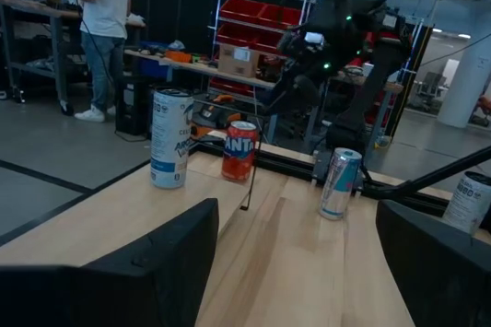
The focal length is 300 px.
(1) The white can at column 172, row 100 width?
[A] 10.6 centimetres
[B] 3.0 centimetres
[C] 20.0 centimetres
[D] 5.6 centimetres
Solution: D
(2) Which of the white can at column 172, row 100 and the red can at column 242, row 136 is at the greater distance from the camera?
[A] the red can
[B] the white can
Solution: A
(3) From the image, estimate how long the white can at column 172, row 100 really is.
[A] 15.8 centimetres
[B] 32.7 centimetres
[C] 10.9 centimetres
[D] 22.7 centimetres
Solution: A
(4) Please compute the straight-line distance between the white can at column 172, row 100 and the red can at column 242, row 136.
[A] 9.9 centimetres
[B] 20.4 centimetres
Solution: B
